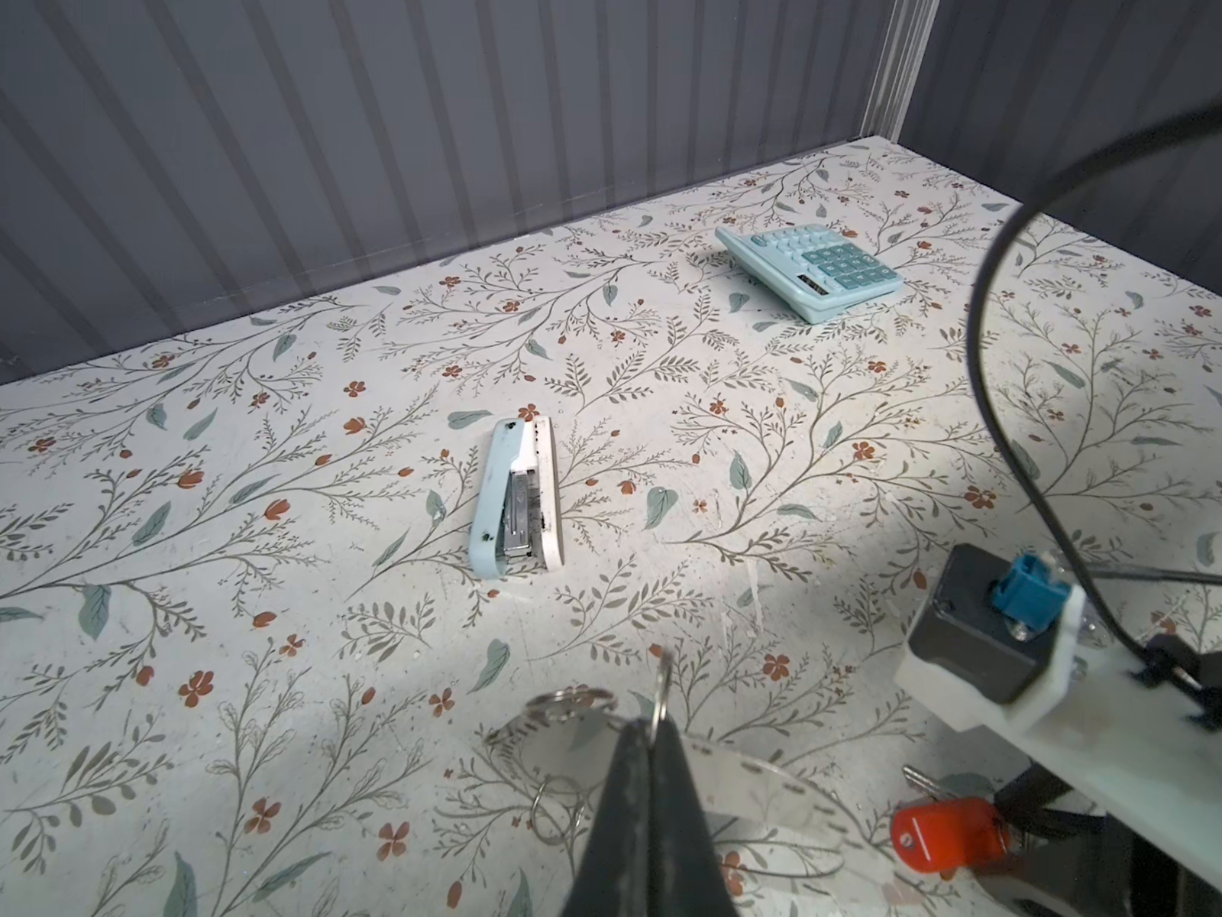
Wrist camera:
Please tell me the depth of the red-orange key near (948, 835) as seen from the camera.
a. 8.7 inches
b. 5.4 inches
a. 8.7 inches
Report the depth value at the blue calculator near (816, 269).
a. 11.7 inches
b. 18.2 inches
b. 18.2 inches
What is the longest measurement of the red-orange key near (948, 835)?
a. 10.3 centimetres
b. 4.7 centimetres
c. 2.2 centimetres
b. 4.7 centimetres
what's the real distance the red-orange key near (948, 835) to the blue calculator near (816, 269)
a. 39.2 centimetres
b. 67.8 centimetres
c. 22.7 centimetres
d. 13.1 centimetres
a. 39.2 centimetres
